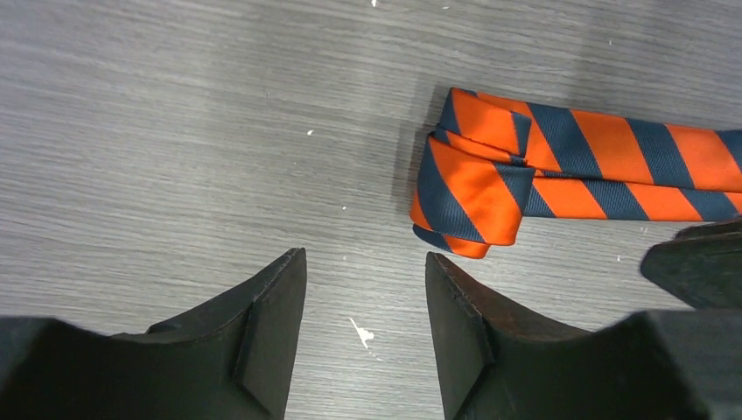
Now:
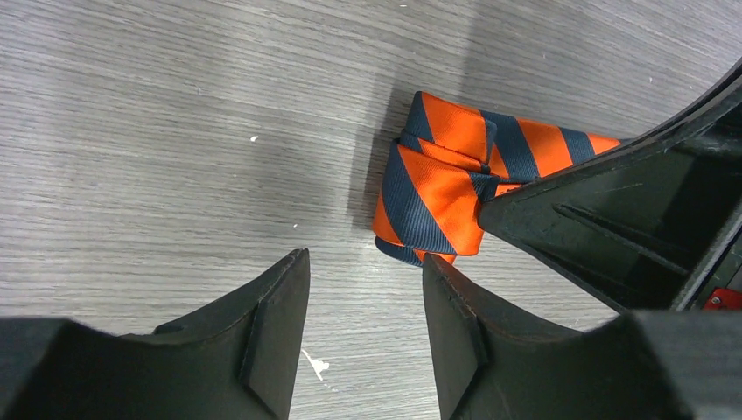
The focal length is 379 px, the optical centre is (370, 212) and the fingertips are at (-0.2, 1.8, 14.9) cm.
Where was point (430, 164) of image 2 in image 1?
[457, 156]
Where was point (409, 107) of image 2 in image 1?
[445, 102]
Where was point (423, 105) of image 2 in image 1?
[453, 100]
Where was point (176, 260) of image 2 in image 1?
[249, 229]
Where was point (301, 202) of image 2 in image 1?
[349, 188]
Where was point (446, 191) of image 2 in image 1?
[474, 181]
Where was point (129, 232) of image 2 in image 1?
[217, 205]
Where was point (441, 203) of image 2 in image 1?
[469, 193]
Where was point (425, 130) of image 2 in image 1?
[453, 124]
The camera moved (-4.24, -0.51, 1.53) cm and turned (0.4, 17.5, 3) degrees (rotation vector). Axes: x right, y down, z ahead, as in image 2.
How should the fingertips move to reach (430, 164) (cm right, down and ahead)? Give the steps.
Match in image 1: (457, 156)
Lens distortion: small
Corrected for the turn = (457, 156) rotated by (-0.4, -17.5, -3) degrees = (337, 159)
Shift in x = 337 - 430 = -93 px
Pixels from centre = 337 - 370 = -33 px
Depth = (focal length * move right - pixels from centre * move ahead) / shift = (379 * (-4.24) - (-33) * 1.53) / (-93) = (-1606.96 - (-50.49)) / (-93) = -1556.47 / (-93) = 16.7 cm
Right of the camera = (x - centre x) * depth / focal length = (430 - 370) * 16.7 / 379 = 2.6 cm
Down from the camera = (y - centre y) * depth / focal length = (164 - 212) * 16.7 / 379 = -2.1 cm
Offset = (right, down, depth) - fingertips = (2.6, -2.1, 16.7) - (-0.2, 1.8, 14.9) = (2.8, -3.9, 1.8) cm
Would the fingertips close on that exact spot? no
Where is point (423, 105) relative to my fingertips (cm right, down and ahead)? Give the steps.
Match in image 1: (453, 100)
Lens distortion: small
Corrected for the turn = (453, 100) rotated by (-0.4, -17.5, -3) degrees = (330, 104)
Shift in x = 330 - 423 = -93 px
Pixels from centre = 330 - 370 = -40 px
Depth = (focal length * move right - pixels from centre * move ahead) / shift = (379 * (-4.24) - (-40) * 1.53) / (-93) = (-1606.96 - (-61.2)) / (-93) = -1545.76 / (-93) = 16.6 cm
Right of the camera = (x - centre x) * depth / focal length = (423 - 370) * 16.6 / 379 = 2.3 cm
Down from the camera = (y - centre y) * depth / focal length = (105 - 212) * 16.6 / 379 = -4.7 cm
Offset = (right, down, depth) - fingertips = (2.3, -4.7, 16.6) - (-0.2, 1.8, 14.9) = (2.5, -6.5, 1.7) cm
Would the fingertips close on that exact spot? no
